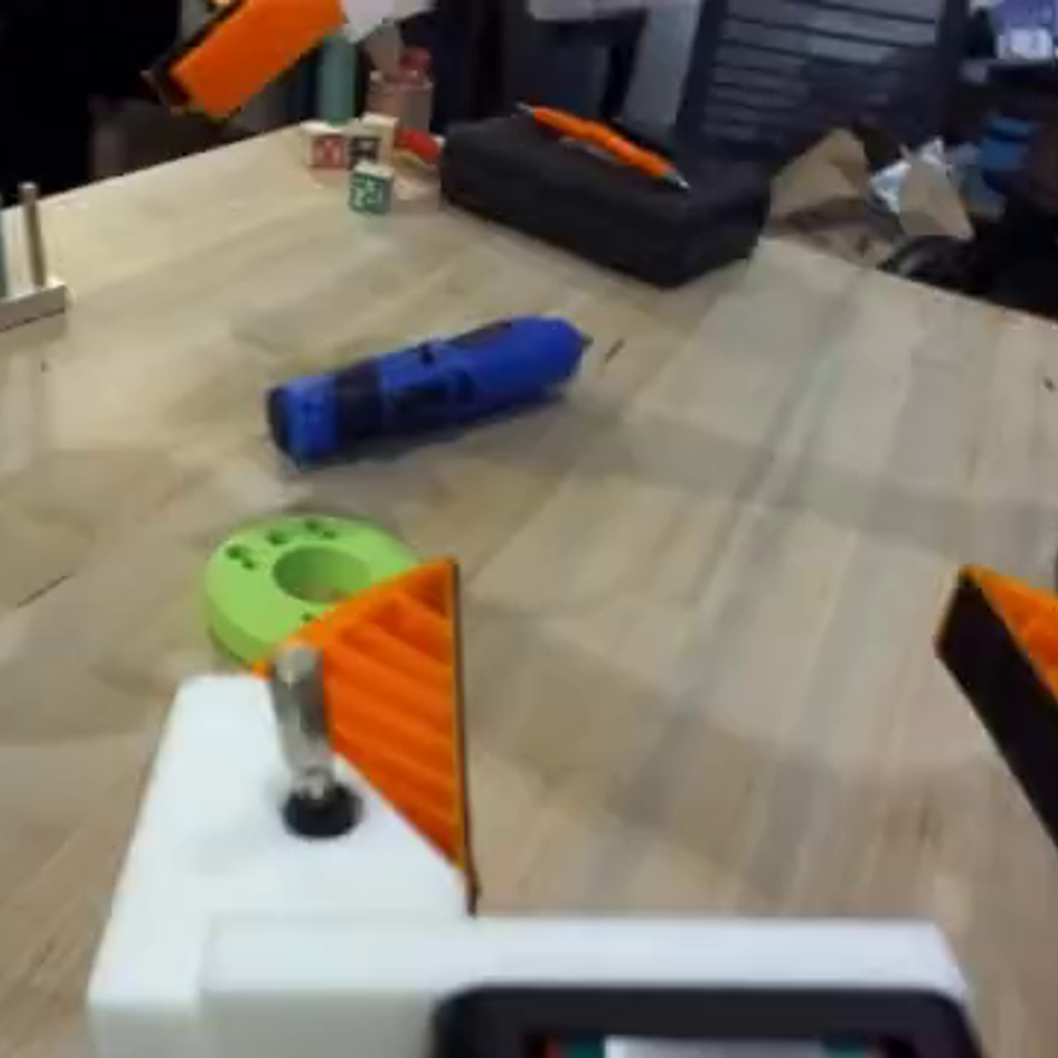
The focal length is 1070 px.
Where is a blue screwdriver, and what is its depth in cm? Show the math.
Pixel: (442, 383)
Endpoints: (419, 343), (442, 429)
Apparent size = √((442 - 419)² + (429 - 343)²) = 89 px
Physical size ≈ 4.6 cm
Distance = focal length · physical size / apparent size = 1070 · 4.6 / 89 = 55.3 cm
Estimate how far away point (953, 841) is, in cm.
38.7
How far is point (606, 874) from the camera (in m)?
0.35
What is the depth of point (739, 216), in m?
0.85
